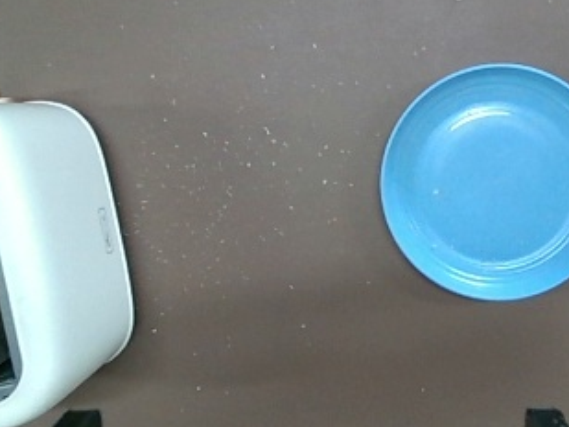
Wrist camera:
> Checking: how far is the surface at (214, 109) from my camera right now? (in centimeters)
62.1 centimeters
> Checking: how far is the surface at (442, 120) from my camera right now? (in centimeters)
58.8 centimeters
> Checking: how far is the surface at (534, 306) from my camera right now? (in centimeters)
61.1 centimeters
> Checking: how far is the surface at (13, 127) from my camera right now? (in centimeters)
50.1 centimeters
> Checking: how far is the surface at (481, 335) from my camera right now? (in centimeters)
62.0 centimeters
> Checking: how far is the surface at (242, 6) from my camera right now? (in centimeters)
60.5 centimeters
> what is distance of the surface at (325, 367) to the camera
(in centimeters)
64.0 centimeters
